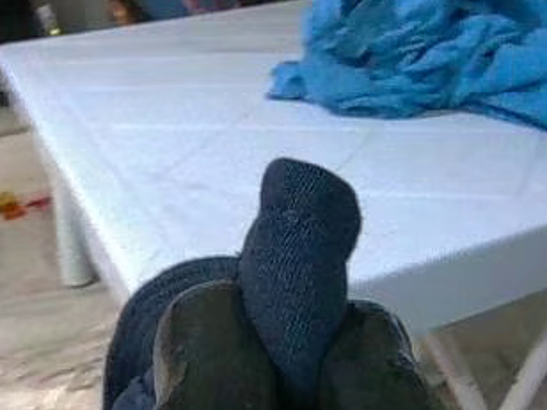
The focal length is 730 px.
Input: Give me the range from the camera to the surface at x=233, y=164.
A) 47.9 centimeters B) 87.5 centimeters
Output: A)
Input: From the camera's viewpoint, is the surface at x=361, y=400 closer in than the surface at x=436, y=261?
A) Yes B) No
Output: A)
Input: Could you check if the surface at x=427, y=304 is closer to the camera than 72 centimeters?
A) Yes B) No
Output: A)
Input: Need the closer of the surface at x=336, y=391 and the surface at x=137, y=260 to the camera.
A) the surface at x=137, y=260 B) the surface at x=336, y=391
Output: B)
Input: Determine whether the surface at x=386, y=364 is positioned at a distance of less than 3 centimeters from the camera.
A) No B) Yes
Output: A)
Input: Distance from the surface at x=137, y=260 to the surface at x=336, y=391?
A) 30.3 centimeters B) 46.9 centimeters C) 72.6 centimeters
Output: A)
